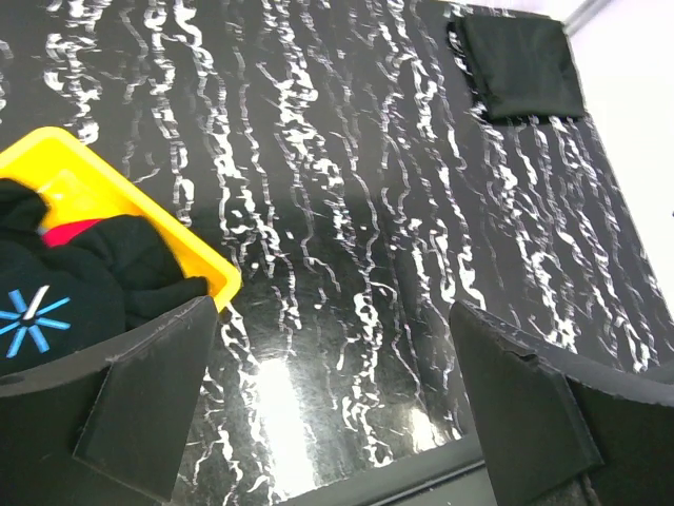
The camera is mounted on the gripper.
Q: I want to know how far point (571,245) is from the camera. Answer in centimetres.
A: 67.2 centimetres.
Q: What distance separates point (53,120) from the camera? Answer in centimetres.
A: 45.9 centimetres.
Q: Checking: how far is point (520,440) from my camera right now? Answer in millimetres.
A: 100 millimetres.
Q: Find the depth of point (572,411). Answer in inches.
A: 3.1 inches.
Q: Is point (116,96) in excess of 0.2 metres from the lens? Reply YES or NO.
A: YES.
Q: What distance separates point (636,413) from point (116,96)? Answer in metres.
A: 0.574 metres.
